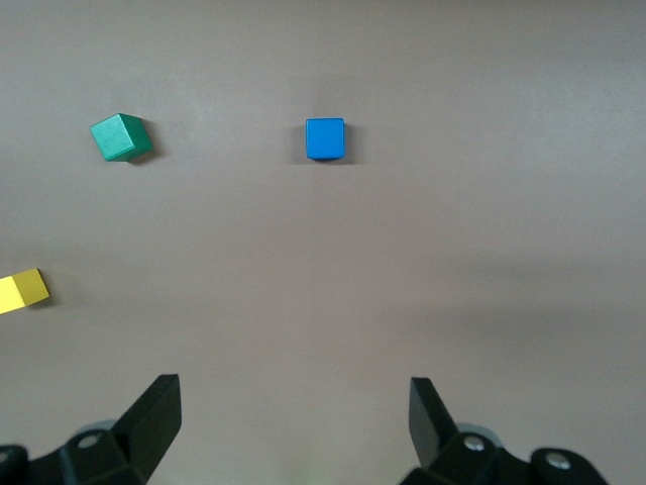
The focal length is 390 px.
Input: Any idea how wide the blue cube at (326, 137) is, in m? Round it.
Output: approximately 0.05 m
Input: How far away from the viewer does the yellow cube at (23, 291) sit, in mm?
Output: approximately 588 mm
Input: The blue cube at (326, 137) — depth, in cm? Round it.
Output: approximately 50 cm
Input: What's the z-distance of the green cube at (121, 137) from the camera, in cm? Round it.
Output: approximately 52 cm
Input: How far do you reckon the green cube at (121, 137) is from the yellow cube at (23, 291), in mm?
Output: approximately 291 mm
